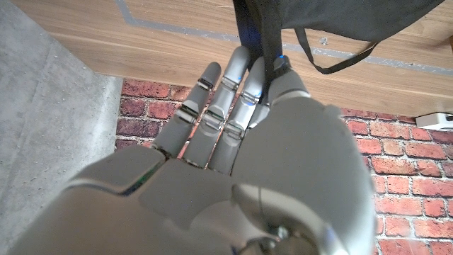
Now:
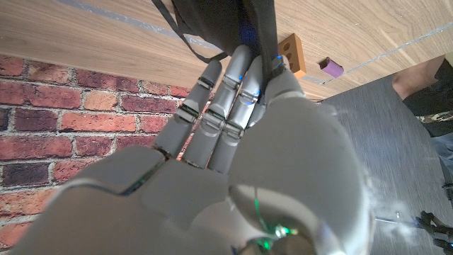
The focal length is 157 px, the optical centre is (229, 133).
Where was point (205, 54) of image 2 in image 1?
[325, 64]
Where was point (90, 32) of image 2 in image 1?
[221, 58]
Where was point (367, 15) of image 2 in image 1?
out of view
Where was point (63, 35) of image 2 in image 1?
[200, 63]
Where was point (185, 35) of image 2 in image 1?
[310, 46]
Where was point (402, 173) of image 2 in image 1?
out of view
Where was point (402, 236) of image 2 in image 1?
out of view
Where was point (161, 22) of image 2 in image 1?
[289, 37]
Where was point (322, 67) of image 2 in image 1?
out of view
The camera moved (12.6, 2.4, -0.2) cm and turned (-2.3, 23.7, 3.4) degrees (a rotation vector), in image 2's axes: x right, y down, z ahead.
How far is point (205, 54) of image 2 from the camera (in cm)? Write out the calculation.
In image 1: (325, 64)
Lens distortion: small, but non-square pixels can throw off triangulation
Estimated depth ≈ 47.2 cm
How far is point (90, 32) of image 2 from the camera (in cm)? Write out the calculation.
In image 1: (221, 58)
Lens distortion: small, but non-square pixels can throw off triangulation
Estimated depth ≈ 36.5 cm
